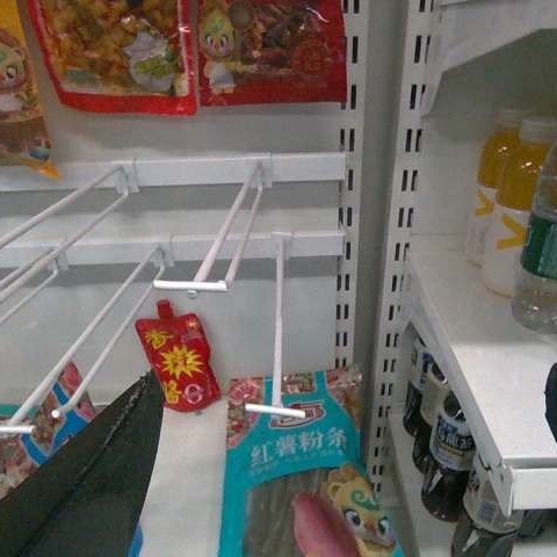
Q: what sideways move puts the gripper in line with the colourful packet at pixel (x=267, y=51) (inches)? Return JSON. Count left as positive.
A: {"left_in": 1.8}
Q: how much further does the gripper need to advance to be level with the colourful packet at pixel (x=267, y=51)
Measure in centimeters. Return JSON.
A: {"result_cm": 42.1}
